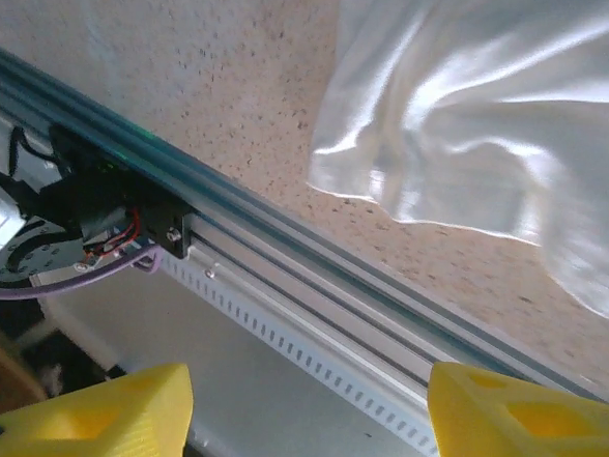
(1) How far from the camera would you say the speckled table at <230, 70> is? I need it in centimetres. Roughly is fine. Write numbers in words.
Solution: twenty-seven centimetres
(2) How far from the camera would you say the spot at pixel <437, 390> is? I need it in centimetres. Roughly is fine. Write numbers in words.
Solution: nine centimetres
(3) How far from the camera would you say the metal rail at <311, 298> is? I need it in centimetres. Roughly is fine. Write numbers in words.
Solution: thirty-four centimetres
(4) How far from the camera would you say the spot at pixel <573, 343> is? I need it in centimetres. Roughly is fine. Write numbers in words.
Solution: twenty-three centimetres
